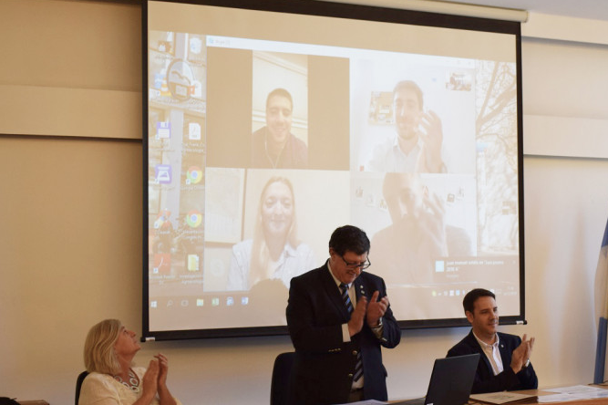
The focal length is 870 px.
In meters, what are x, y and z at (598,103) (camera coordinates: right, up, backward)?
(2.18, 0.74, -6.36)

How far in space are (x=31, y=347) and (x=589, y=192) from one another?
3.93 m

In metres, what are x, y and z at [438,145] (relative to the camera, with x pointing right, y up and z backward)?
(0.89, 0.38, -5.75)

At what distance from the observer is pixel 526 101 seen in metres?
6.15

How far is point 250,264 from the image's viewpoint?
5246mm

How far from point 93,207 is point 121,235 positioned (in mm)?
224

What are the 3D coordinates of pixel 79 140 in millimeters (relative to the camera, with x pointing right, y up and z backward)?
(-1271, 348, -5119)

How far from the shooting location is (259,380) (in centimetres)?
534

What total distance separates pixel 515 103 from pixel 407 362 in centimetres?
190

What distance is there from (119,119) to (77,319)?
1.16 metres

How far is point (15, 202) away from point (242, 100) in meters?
1.41

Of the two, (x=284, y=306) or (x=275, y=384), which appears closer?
(x=275, y=384)

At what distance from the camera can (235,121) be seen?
527cm

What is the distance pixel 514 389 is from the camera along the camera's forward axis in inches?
171

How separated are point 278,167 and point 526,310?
81.7 inches

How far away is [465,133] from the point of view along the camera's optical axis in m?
5.80

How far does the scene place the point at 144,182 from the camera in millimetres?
5010

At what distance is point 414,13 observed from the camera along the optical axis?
5.74m

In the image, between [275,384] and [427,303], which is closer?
[275,384]

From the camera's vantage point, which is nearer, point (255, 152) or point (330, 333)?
point (330, 333)

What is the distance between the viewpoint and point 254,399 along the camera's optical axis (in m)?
5.32
